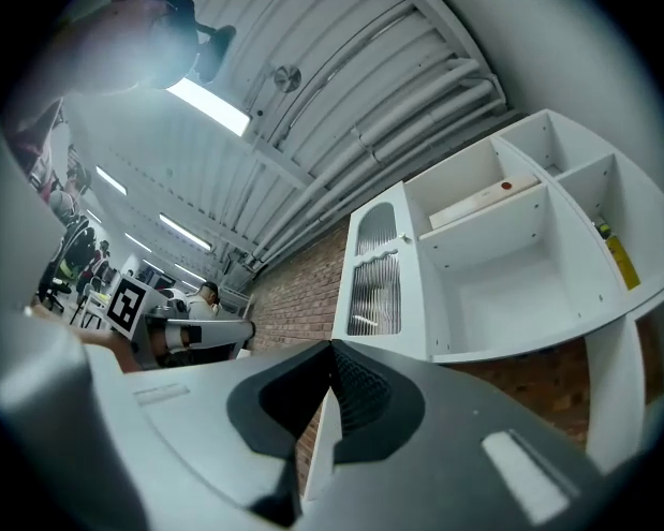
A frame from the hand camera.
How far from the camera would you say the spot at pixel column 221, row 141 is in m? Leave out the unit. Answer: 1.35
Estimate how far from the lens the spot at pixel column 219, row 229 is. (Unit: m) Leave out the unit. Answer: 2.64
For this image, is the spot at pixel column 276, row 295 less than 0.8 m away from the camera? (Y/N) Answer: N
